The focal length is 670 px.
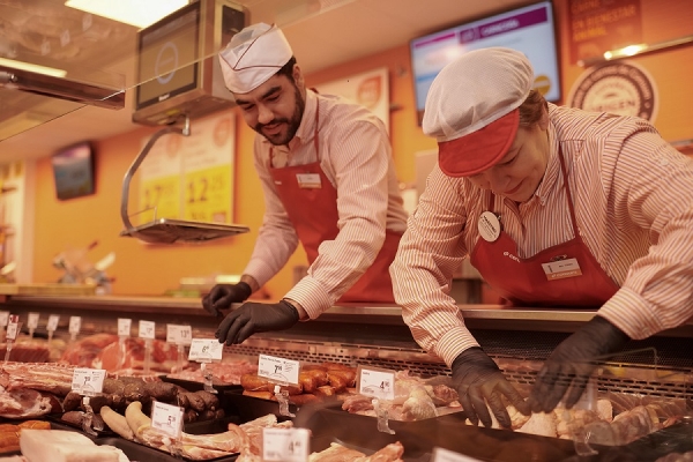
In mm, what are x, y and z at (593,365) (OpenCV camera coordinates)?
(537, 293, 1461)

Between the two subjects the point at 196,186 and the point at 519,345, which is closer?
the point at 519,345

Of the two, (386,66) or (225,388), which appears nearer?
(225,388)

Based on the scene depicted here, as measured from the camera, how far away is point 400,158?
6.58 metres

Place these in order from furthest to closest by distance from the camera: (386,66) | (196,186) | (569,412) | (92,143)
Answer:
1. (92,143)
2. (196,186)
3. (386,66)
4. (569,412)

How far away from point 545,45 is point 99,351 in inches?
162

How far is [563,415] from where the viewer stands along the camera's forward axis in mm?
1453

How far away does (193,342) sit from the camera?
8.19 ft

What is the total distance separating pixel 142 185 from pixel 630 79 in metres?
6.94

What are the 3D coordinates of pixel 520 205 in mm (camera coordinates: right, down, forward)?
(533, -80, 2057)

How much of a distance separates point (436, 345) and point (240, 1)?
3.81 ft

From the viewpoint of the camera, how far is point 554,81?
5422mm

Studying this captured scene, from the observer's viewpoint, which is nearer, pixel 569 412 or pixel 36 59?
pixel 569 412

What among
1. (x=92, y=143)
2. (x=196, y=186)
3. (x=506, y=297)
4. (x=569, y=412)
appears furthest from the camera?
(x=92, y=143)

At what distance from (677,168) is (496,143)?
46cm

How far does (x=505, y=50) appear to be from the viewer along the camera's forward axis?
183 cm

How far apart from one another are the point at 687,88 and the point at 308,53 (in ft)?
11.8

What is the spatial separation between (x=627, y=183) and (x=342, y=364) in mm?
1291

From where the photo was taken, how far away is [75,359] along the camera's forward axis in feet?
11.1

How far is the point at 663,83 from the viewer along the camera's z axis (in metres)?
4.93

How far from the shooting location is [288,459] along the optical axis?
1369mm

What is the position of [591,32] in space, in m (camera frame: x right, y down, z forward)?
(1.93, -1.56, 5.29)

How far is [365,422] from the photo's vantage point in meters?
1.83
